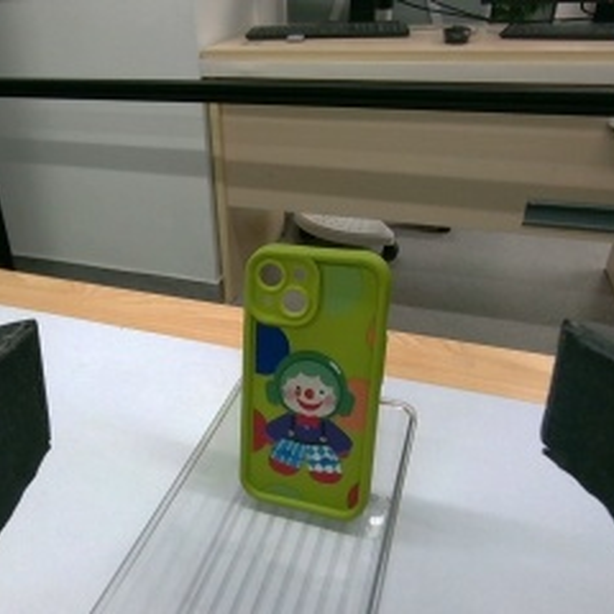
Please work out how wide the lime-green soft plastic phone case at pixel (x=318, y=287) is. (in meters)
To grasp the lime-green soft plastic phone case at pixel (x=318, y=287), the gripper must open about 0.074 m.
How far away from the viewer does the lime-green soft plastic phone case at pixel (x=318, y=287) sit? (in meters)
The camera depth at the lime-green soft plastic phone case at pixel (x=318, y=287) is 0.284 m.
